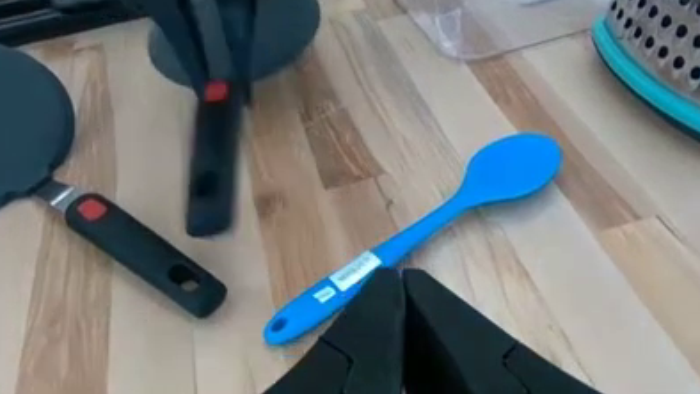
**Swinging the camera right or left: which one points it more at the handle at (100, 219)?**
left

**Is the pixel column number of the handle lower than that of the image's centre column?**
yes

